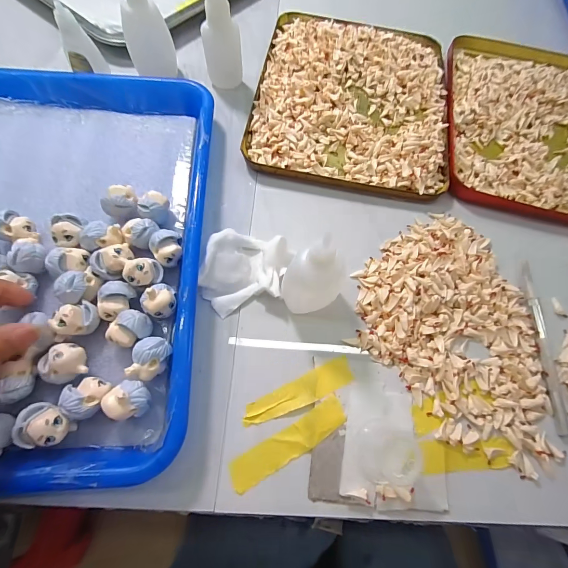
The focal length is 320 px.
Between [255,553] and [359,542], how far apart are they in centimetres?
11.5

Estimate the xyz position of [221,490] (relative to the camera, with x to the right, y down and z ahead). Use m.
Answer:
(-0.039, 0.132, 0.208)

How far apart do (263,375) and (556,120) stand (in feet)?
1.40

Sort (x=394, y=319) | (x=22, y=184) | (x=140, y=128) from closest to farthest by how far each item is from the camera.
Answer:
(x=394, y=319)
(x=22, y=184)
(x=140, y=128)

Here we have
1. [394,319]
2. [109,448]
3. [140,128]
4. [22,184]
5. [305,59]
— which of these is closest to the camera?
[109,448]

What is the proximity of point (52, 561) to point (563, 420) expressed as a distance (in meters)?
0.99

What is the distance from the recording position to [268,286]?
24.1 centimetres

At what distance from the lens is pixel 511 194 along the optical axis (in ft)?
0.97

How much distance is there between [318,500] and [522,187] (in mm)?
330

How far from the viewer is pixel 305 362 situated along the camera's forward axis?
0.24 m

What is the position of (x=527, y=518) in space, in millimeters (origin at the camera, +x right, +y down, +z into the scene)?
(164, 157, 209)

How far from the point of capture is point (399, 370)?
0.775 ft

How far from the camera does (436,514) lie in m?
0.20

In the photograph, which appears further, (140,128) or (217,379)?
(140,128)

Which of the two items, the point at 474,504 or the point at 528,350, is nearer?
the point at 474,504

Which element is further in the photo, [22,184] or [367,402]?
[22,184]

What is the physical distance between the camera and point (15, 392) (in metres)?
0.20

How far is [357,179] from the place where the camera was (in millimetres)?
293

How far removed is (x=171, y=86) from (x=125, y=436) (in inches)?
11.81

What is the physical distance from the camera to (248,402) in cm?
22.7

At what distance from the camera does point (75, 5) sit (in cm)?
35.7

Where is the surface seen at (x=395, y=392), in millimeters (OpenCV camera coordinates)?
(82, 79, 229)

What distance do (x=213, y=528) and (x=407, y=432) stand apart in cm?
22.6
